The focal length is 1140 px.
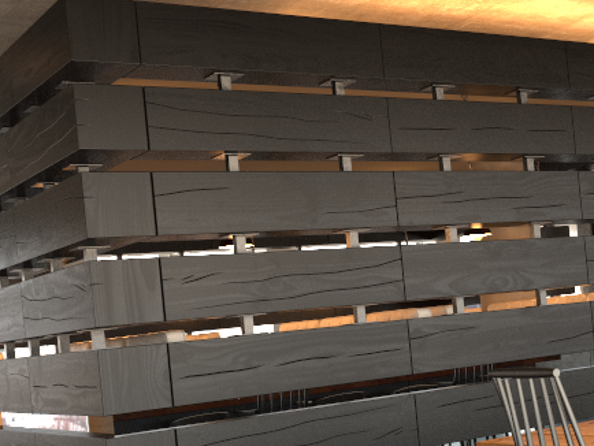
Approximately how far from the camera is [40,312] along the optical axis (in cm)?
618

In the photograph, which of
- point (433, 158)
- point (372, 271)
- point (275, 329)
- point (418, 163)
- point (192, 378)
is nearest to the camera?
point (192, 378)

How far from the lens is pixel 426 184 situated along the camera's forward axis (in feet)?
20.1

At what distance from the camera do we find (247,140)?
226 inches

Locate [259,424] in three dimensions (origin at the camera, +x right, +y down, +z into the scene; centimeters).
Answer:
(-16, 95, 560)

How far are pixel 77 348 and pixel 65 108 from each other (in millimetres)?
1986

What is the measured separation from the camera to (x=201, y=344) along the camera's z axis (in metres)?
5.54

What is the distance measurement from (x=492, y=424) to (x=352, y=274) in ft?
3.74

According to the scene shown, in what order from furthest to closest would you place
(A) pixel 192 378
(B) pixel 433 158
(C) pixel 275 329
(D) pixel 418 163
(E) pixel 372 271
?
(C) pixel 275 329, (D) pixel 418 163, (B) pixel 433 158, (E) pixel 372 271, (A) pixel 192 378

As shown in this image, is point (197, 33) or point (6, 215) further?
point (6, 215)

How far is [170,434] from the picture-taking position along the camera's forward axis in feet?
17.8

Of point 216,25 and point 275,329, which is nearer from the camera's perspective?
point 216,25

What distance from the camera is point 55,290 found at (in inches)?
233

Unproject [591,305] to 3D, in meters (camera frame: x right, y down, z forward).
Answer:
(1.67, 0.47, 6.49)

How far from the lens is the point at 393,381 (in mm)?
5968

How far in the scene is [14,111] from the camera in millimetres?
6540

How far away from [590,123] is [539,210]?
666mm

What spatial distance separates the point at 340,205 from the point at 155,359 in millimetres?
1162

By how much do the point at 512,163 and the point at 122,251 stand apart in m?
3.90

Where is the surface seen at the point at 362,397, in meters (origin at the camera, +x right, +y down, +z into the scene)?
(0.32, 0.88, 5.89)

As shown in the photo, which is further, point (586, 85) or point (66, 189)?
point (586, 85)

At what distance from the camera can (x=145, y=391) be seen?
213 inches

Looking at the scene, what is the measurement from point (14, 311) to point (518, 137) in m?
2.80
